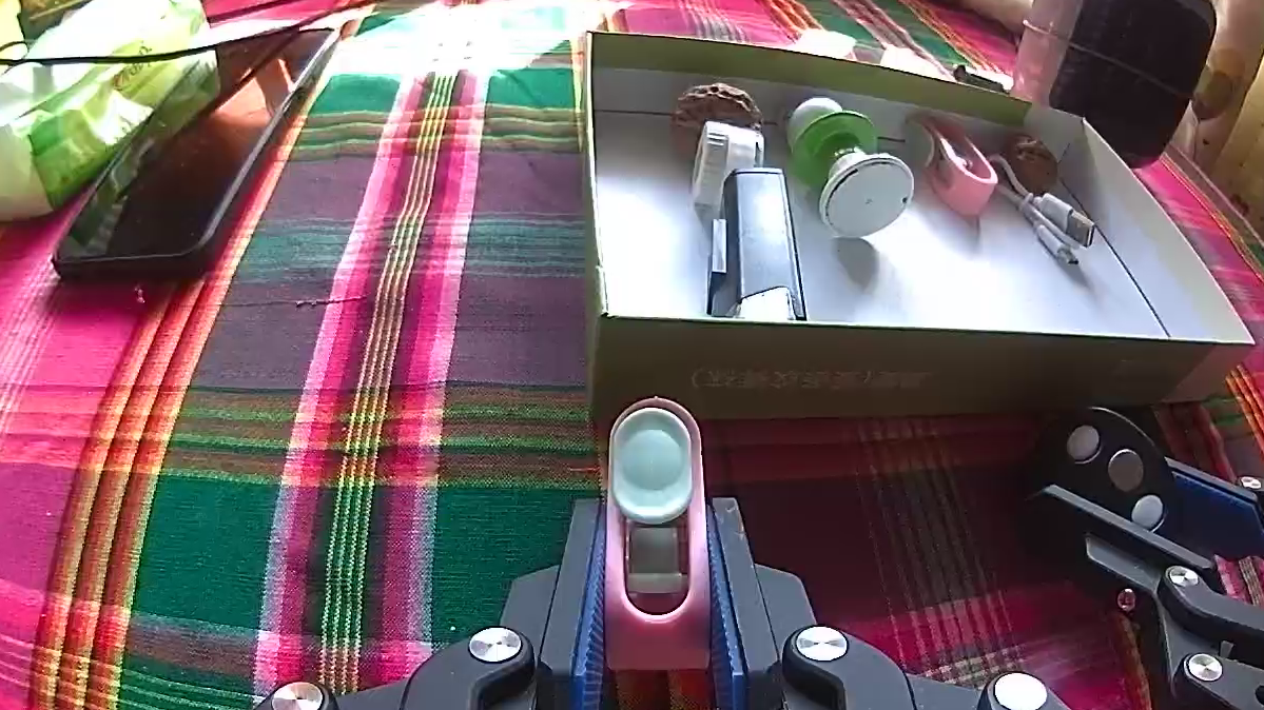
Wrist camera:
<question>If a cover slid in from the right edge of the image, would the black phone be hidden after or before the pink clip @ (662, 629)? Format: JSON</question>
<answer>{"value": "after"}</answer>
<question>In a camera coordinate system whose z axis points into the scene, would the pink clip sit at a higher z than the black phone? Format: JSON</question>
<answer>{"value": "no"}</answer>
<question>Going left to right through the image, is the pink clip the first of the black phone and the pink clip you would count? Format: JSON</question>
<answer>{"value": "no"}</answer>
